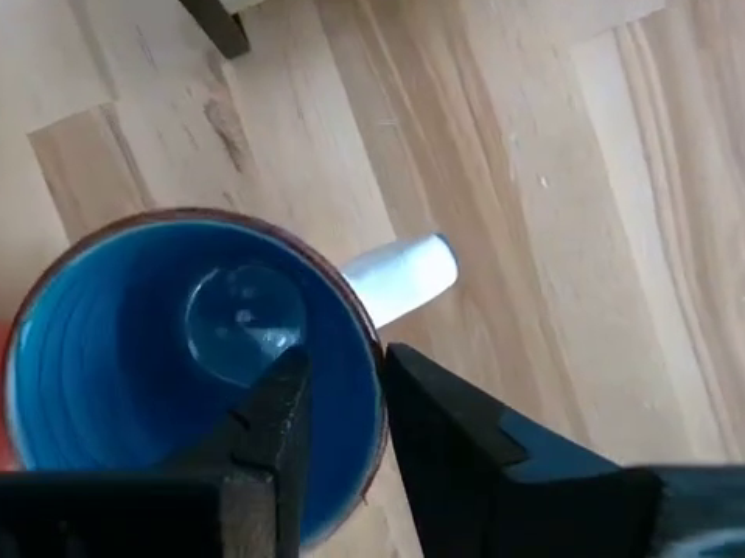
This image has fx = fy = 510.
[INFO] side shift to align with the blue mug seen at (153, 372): left by 0.05 meters
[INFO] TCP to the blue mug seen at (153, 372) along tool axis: 0.03 meters
